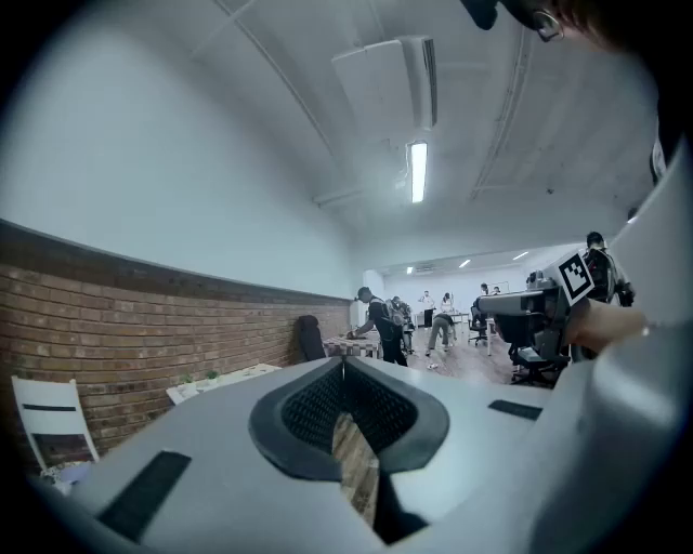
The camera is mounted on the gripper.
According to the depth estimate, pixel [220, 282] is 101 cm from the camera.
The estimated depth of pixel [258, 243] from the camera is 123 cm.
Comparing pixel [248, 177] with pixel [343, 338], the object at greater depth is pixel [343, 338].
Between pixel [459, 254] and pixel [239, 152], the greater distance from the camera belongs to pixel [459, 254].
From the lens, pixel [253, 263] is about 117 cm away.
